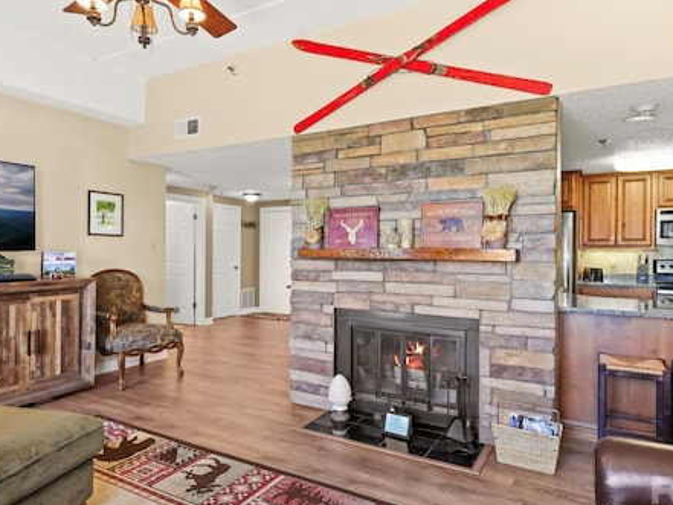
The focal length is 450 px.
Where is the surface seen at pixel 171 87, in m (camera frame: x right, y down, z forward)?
(-1.65, -1.65, 4.42)

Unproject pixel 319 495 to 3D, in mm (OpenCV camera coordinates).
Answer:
(-88, 1222, 2317)

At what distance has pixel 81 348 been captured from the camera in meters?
3.92

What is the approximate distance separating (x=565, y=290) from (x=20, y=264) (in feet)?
18.0

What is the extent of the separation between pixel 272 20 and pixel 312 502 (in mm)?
3211

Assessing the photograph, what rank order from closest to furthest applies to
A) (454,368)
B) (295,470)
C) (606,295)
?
(295,470)
(454,368)
(606,295)

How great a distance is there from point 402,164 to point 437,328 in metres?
1.18

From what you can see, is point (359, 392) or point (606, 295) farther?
point (606, 295)

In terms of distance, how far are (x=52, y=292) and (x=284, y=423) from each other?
7.28 feet

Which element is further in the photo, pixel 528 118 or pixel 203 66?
pixel 203 66

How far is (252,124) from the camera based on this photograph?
3884 millimetres

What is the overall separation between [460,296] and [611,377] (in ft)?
3.53

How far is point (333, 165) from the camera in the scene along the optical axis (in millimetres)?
3519

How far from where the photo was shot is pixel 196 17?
228 cm

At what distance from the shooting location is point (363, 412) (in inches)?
134

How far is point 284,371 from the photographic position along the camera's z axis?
4550 mm

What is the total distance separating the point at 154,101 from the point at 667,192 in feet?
18.8

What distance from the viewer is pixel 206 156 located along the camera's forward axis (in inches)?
179

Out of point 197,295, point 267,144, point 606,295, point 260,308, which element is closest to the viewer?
point 267,144

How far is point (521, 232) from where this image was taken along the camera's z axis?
2.87 m

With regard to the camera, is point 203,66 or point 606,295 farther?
point 606,295

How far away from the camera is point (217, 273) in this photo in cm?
771

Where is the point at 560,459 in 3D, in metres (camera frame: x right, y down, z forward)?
(1.33, 1.23, 2.77)
